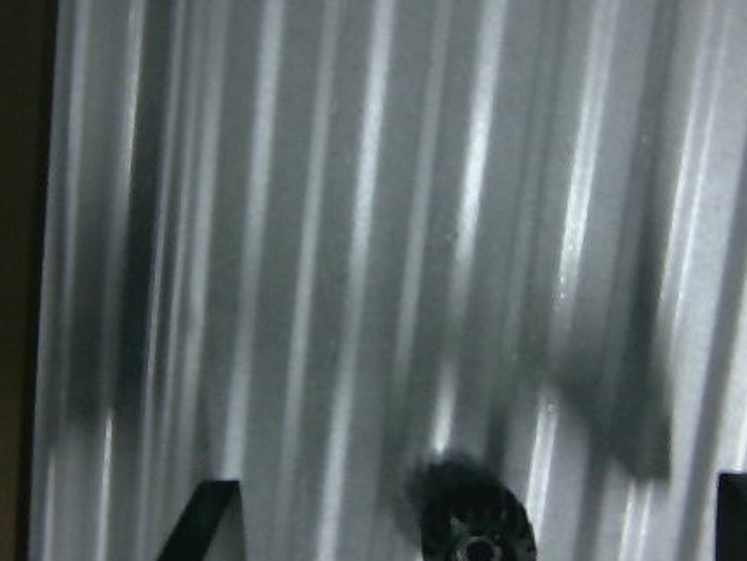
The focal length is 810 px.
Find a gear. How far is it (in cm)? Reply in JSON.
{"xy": [477, 539], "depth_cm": 15.4}
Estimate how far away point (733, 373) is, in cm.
15.6
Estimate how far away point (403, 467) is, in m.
0.159
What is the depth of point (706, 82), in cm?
14.9
